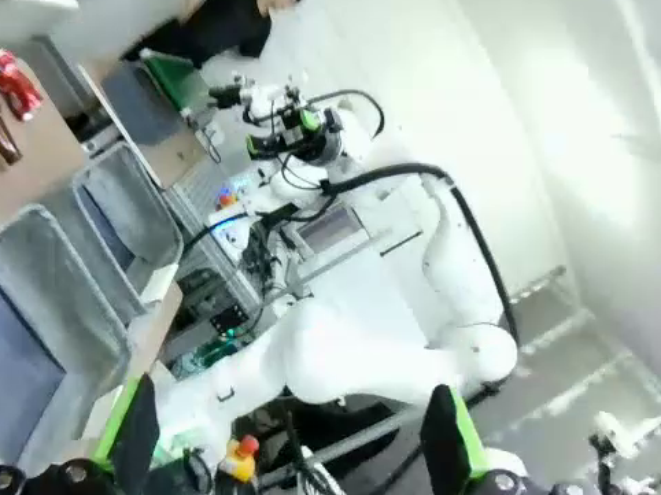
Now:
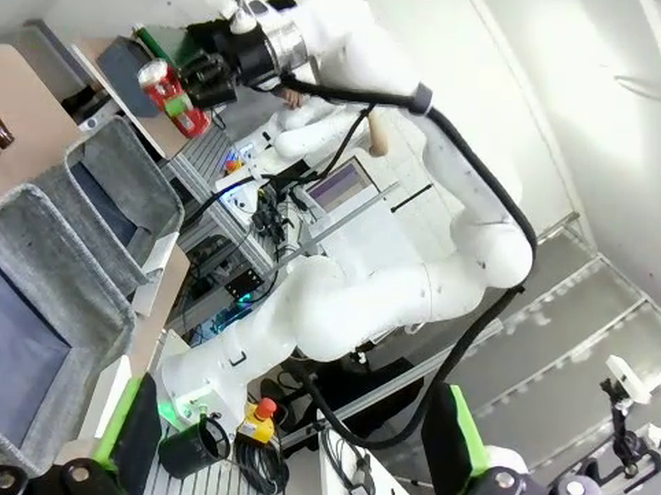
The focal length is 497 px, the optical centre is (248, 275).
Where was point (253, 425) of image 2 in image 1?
[233, 462]
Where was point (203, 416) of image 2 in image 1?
[186, 450]
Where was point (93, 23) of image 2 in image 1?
[100, 46]
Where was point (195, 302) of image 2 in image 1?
[178, 333]
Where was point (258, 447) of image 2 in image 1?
[237, 485]
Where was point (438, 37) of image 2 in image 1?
[438, 87]
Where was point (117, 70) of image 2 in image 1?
[120, 95]
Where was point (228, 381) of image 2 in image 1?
[214, 417]
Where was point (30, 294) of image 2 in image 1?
[29, 315]
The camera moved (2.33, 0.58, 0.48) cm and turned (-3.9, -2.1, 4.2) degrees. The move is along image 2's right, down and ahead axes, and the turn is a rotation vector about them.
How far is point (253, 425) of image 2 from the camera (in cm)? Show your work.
Same point in image 1: (233, 462)
Lens distortion: too large to triangulate
Depth ≈ 90.0 cm
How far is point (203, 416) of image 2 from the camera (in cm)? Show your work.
Same point in image 1: (186, 450)
Lens distortion: too large to triangulate
Depth ≈ 79.1 cm
